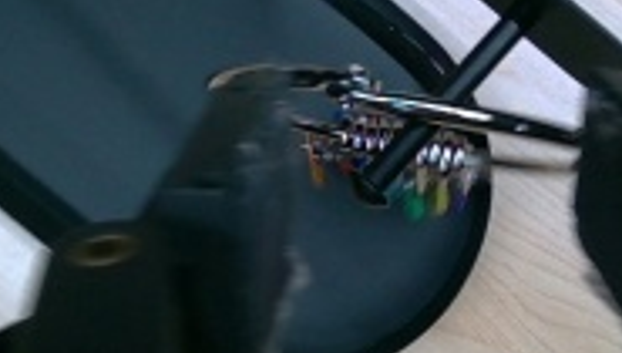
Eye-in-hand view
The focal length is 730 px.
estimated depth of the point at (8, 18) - 0.316 meters
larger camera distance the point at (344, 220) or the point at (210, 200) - the point at (344, 220)
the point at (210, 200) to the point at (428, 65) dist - 0.238 meters
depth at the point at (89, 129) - 0.314 meters
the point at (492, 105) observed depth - 0.308 meters
